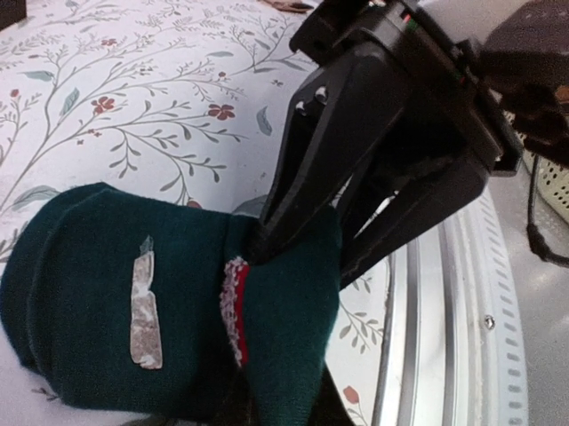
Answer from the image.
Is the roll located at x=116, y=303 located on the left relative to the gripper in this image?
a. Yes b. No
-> a.
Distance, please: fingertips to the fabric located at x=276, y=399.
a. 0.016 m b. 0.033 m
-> b.
